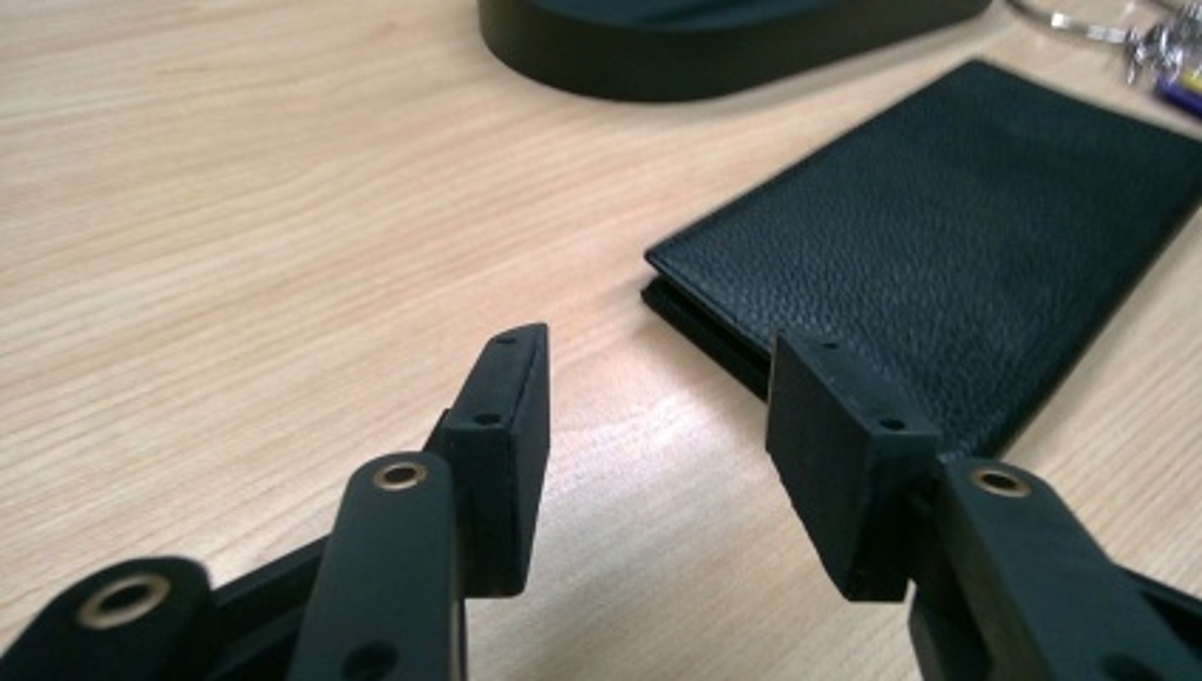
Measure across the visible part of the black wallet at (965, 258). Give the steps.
Real size ≈ 9.8 cm
Edges: (829, 147), (1082, 353)
Size in the image = √((1082 - 829)² + (353 - 147)²) = 326 px
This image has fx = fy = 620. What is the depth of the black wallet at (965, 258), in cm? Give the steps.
Distance from the camera = focal length · real size / size in the image = 620 · 9.8 / 326 = 18.6 cm
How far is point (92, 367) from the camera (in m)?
0.16
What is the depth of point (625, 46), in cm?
22.9
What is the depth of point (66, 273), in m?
0.18
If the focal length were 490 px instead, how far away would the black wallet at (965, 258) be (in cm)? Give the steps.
Distance from the camera = focal length · real size / size in the image = 490 · 9.8 / 326 = 14.7 cm
